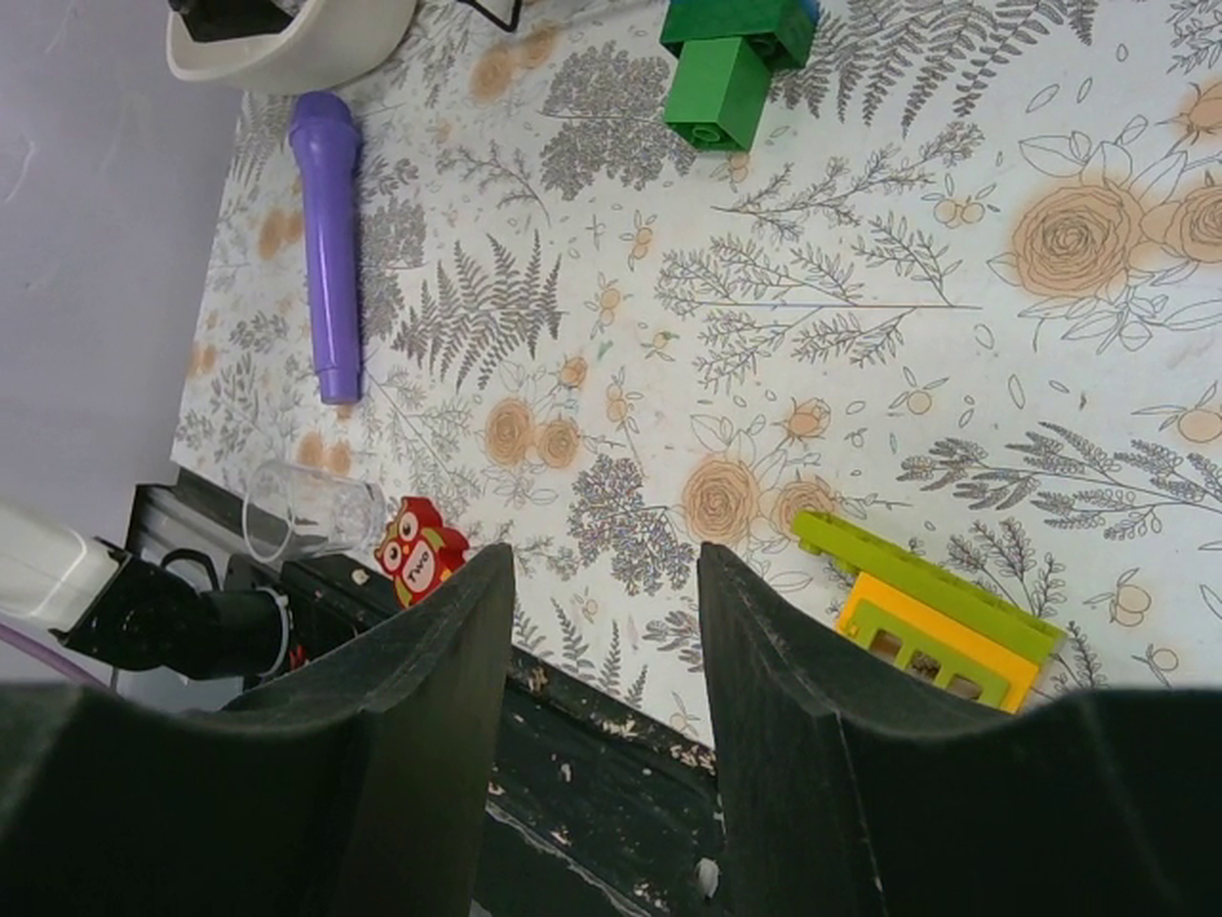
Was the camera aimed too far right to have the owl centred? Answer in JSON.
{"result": "yes"}
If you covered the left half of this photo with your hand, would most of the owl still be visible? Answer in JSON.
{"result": "no"}
